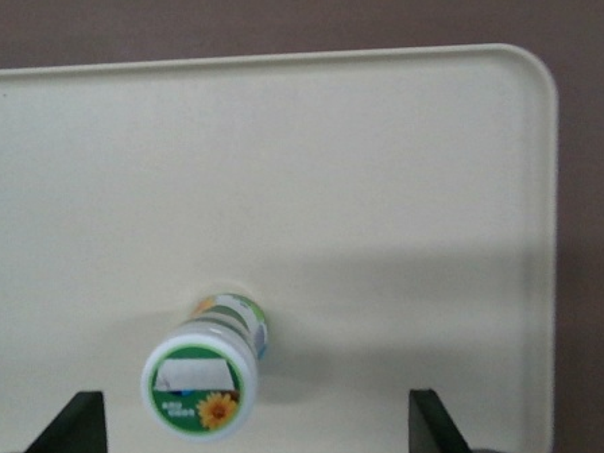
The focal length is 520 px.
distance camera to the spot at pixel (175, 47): 30.7 centimetres.
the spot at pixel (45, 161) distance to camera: 31.6 centimetres.
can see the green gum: Yep.
